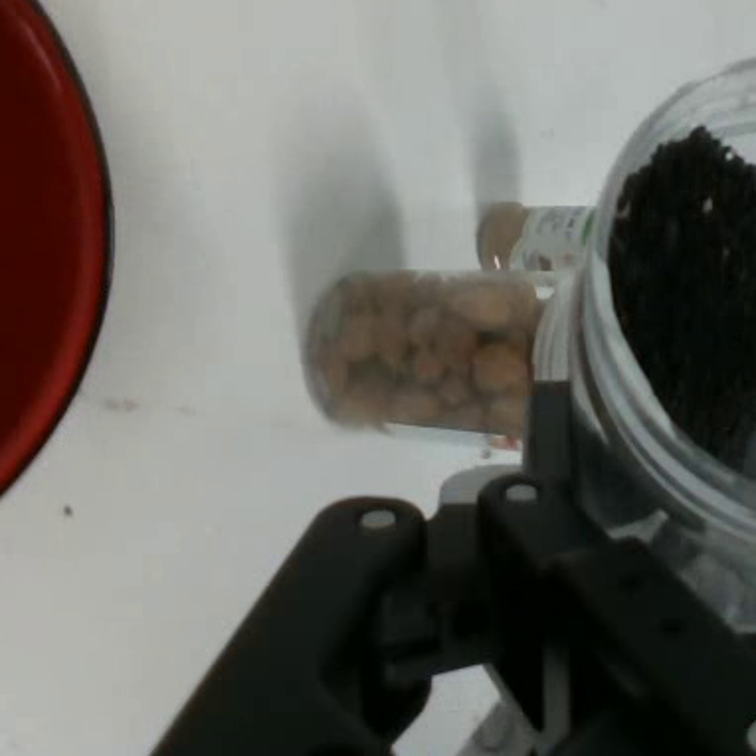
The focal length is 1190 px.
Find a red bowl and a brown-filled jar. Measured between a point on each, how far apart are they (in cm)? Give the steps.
Red bowl: pixel (0, 222), depth ~ 30.0 cm
Brown-filled jar: pixel (416, 349), depth ~ 41.6 cm
Difference in the image plane ~ 9.6 cm
Depth difference = 41.6 - 30.0 = 11.6 cm
Straight-line distance = sqrt(difference in the image plane**2 + depth difference**2) = sqrt(9.6**2 + 11.6**2) = 15.1 cm
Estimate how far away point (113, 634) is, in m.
0.377
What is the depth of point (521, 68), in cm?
55.3
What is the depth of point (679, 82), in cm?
68.8
